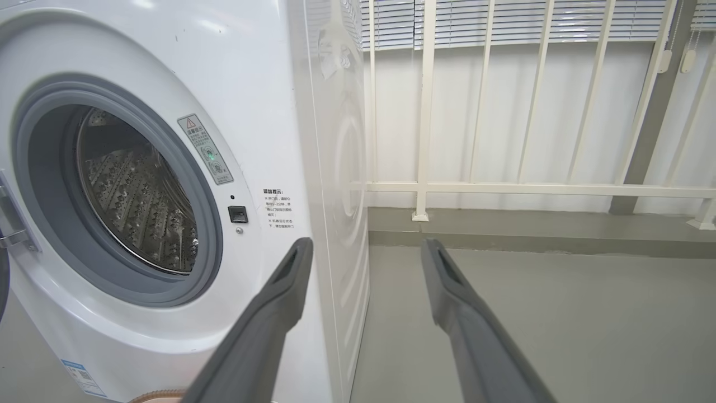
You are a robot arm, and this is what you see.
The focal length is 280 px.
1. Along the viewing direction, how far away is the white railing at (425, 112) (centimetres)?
98.4 cm
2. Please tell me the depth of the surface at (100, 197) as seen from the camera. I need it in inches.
20.2 in
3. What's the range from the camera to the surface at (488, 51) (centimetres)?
93.7 cm
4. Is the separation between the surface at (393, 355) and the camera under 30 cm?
no
